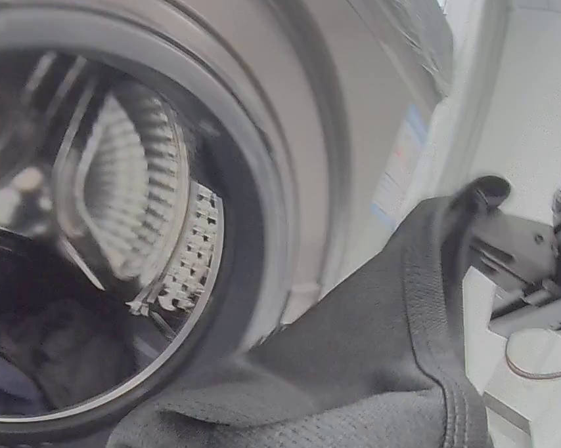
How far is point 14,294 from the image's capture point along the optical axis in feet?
1.07

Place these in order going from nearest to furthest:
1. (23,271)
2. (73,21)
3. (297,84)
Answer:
(73,21) → (297,84) → (23,271)

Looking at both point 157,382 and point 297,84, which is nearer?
point 297,84

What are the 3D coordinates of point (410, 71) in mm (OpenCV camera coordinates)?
(120, -139, 304)

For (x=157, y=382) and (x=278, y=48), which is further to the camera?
(x=157, y=382)

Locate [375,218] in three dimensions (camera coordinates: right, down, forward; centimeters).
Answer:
(9.4, -0.6, 34.6)

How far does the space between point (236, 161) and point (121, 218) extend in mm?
308

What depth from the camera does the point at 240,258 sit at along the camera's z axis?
0.860 feet

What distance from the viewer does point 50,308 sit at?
0.33 m

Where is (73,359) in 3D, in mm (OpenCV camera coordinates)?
(-217, 142, 302)

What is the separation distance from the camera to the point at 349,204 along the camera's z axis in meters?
0.31

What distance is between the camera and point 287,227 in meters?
0.27

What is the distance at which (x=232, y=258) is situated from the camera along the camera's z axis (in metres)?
0.27

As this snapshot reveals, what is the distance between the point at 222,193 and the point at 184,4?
127 mm

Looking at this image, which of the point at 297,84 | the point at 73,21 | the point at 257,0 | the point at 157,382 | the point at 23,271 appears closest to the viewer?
the point at 73,21

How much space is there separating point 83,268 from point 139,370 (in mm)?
181

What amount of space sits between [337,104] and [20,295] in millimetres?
396

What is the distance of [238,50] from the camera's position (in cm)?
18.9

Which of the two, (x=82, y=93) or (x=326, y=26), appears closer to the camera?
(x=326, y=26)

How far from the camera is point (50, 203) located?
36.4cm

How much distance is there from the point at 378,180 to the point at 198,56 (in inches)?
8.15

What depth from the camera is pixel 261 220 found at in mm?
230

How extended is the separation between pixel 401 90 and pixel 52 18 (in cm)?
27.9
